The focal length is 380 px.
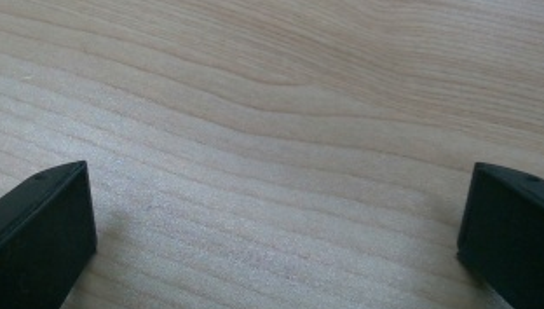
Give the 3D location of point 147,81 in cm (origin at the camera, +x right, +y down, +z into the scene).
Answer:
(-3.9, -2.3, 11.5)

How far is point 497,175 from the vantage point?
76 millimetres

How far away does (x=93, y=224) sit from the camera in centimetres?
8.1

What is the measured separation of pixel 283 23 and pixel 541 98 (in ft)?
0.27

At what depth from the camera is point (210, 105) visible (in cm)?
11.2

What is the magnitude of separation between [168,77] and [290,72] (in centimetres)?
3.8

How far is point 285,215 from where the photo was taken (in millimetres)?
99

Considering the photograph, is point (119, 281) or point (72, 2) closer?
point (119, 281)

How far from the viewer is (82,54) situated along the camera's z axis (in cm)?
11.8

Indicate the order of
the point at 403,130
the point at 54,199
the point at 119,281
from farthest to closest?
the point at 403,130 → the point at 119,281 → the point at 54,199

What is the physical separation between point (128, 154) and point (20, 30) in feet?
0.21

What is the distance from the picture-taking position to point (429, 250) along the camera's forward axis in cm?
9.8

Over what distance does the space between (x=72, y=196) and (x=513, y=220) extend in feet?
0.27

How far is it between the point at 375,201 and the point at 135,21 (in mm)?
96

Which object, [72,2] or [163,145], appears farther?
[72,2]

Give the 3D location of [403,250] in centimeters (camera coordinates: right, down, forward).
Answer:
(3.2, 2.4, 9.7)

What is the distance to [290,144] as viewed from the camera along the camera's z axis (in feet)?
0.35

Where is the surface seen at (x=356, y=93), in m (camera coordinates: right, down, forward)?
(0.025, -0.019, 0.117)

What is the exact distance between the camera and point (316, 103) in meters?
0.12

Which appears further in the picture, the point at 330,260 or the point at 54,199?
the point at 330,260

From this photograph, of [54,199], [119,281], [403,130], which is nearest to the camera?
[54,199]

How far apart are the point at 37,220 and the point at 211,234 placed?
4.3cm

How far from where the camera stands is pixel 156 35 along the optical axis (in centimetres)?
12.3
